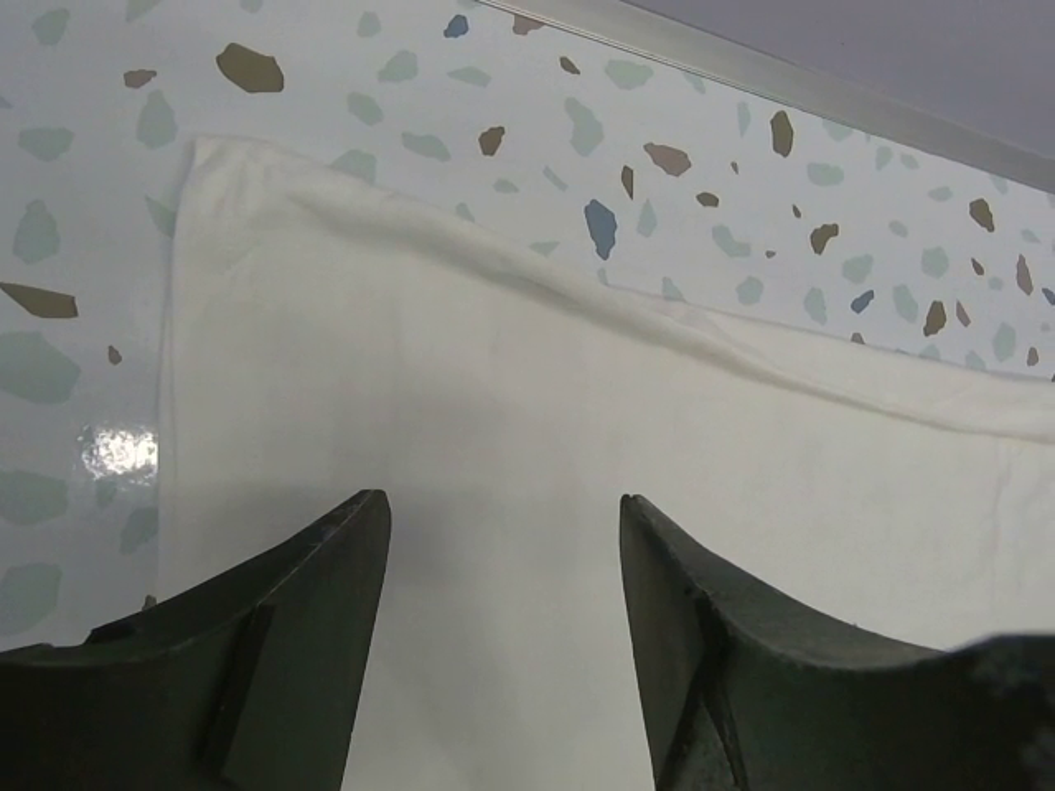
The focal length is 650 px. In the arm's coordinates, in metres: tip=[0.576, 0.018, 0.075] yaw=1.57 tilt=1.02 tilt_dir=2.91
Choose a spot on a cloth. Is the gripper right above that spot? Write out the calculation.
Cloth: pixel (365, 341)
Going straight down, the gripper lands at: (444, 501)
Error right in the image ≈ -0.026 m
Error up in the image ≈ 0.049 m
Image right, in the arm's axes = (cos(yaw), sin(yaw)) = (cos(1.57), sin(1.57)) = (0.001, 1.000)
Image up, in the arm's axes = (-sin(yaw), cos(yaw)) = (-1.000, 0.001)
Move = error right · image right + error up · image up = -0.026 · (0.001, 1.000) + 0.049 · (-1.000, 0.001) = (-0.049, -0.026) m
New position = tip + move = (0.576, 0.018) + (-0.049, -0.026) = (0.527, -0.008) m
Distance to move = √((-0.049)² + (-0.026)²) = 0.055 m
Lined up (within 0.02 m)? 0.055 ≥ 0.02, so no
